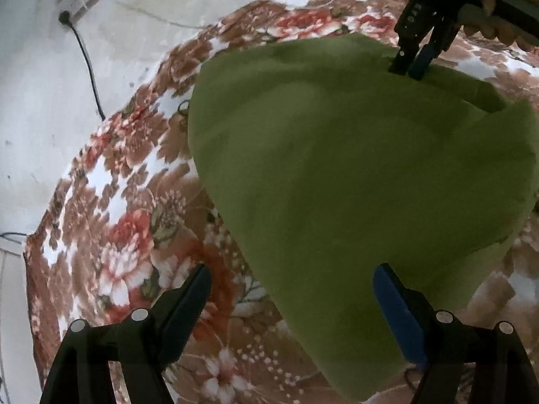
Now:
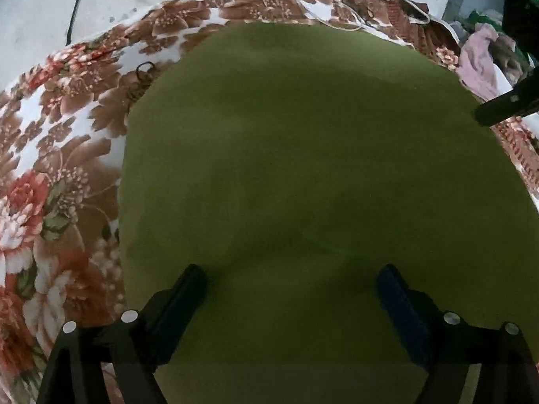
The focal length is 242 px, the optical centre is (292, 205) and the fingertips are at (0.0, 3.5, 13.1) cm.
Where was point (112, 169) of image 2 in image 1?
[197, 178]
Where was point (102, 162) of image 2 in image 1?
[188, 178]
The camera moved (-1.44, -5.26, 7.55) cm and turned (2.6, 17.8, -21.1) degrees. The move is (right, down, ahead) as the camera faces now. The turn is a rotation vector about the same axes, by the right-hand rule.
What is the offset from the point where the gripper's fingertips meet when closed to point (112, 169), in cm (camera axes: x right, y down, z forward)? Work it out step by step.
Match in image 1: (197, 178)
Lens distortion: too large to triangulate
Depth: about 22.0 cm
Right of the camera: about -20.8 cm
Down from the camera: about -4.2 cm
From the fingertips = (right, down, depth) - fingertips = (-20.8, -4.2, 22.0) - (0.0, 3.5, 13.1) = (-20.8, -7.7, 8.9) cm
Between the fingers? no
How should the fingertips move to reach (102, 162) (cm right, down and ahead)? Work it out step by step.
Match in image 1: (188, 178)
Lens distortion: too large to triangulate
Depth: about 22.3 cm
Right of the camera: about -22.9 cm
Down from the camera: about -5.2 cm
From the fingertips = (right, down, depth) - fingertips = (-22.9, -5.2, 22.3) - (0.0, 3.5, 13.1) = (-22.9, -8.7, 9.2) cm
Between the fingers? no
